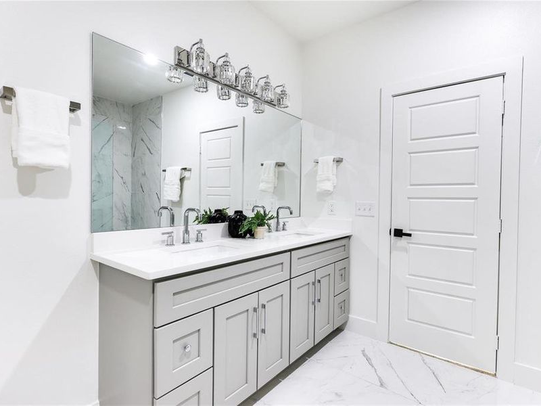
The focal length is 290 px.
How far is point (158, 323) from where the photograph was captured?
119 cm

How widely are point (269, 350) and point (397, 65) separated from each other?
2341mm

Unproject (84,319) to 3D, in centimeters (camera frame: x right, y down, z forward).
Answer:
(-93, 58, 150)

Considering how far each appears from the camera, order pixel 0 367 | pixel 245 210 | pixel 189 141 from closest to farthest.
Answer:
pixel 0 367 → pixel 189 141 → pixel 245 210

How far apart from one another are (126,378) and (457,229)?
7.30ft

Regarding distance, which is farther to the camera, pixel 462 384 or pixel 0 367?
pixel 462 384

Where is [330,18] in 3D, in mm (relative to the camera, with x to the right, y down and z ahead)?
(524, -1608, 2543)

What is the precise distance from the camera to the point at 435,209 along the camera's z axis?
2176mm

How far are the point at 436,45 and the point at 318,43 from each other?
1090mm

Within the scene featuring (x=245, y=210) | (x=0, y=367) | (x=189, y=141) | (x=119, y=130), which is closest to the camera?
(x=0, y=367)

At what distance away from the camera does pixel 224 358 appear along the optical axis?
4.76 feet

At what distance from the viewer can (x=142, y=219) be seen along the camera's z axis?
1.71 meters

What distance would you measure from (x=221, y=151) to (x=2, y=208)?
4.11 ft

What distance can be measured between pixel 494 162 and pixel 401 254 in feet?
3.01

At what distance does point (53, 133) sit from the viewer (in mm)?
1286

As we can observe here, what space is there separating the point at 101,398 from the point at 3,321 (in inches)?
24.1

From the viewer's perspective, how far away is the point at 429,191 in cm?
220

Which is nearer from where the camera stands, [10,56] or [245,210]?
[10,56]

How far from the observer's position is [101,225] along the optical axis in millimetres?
1540

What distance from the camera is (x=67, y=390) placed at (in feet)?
4.72

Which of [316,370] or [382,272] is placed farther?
[382,272]

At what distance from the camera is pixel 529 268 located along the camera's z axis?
72.4 inches

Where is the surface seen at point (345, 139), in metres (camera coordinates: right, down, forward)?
(0.68, -0.57, 2.63)
